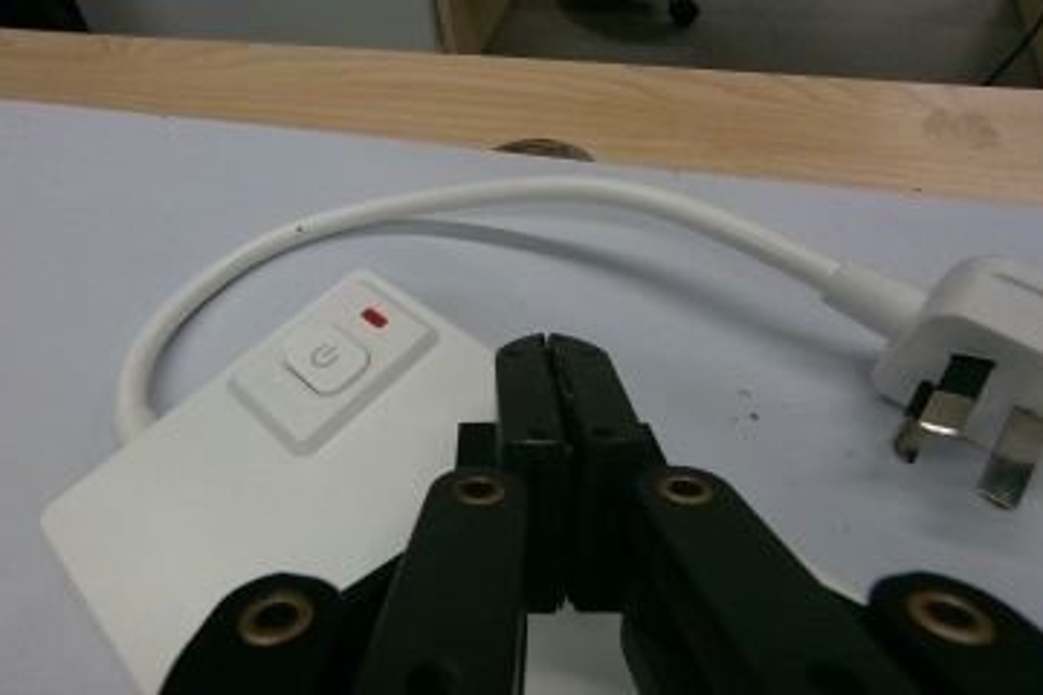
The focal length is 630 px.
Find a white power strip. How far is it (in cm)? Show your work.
Pixel: (276, 476)
Edges: (101, 622), (471, 338)
Size in pixels = sqrt((471 - 101)^2 + (622 - 338)^2) = 466 px
Real size: about 8.4 cm
Distance = focal length * real size / size in pixels = 630 * 8.4 / 466 = 11.4 cm
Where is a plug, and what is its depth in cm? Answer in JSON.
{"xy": [992, 366], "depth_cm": 11.4}
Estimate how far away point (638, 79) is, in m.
0.27
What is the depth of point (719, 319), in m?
0.16
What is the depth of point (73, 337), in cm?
18.2
